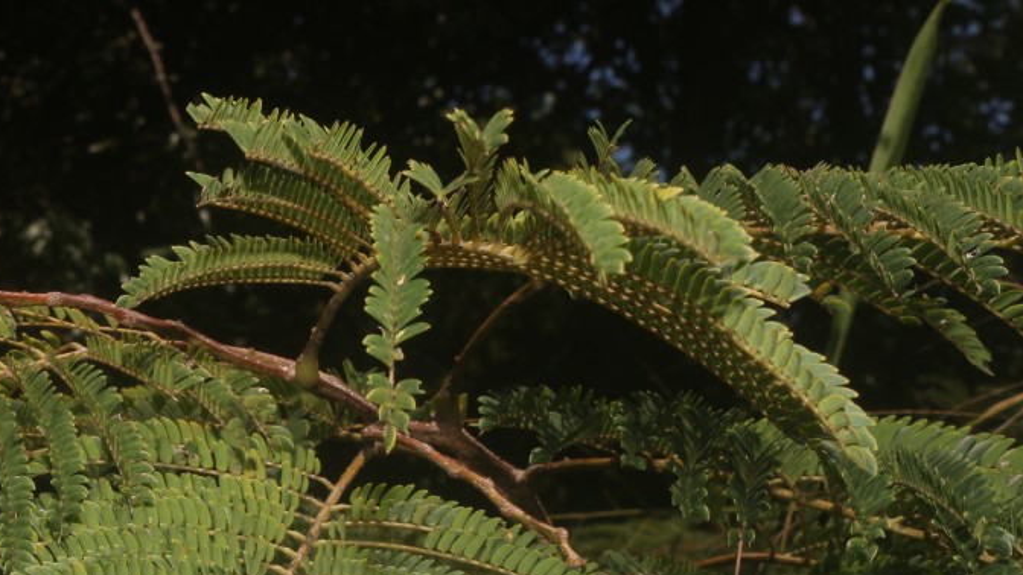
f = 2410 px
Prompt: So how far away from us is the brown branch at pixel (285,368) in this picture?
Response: Roughly 68.5 centimetres

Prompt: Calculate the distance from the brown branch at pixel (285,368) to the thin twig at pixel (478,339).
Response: Roughly 5.7 centimetres

